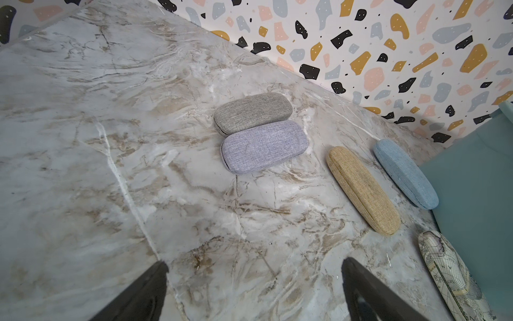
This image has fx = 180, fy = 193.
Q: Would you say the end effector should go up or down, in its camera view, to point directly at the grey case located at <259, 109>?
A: up
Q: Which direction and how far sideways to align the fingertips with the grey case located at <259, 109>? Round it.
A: right: 0.01 m
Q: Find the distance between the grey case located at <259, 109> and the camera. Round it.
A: 0.30 m
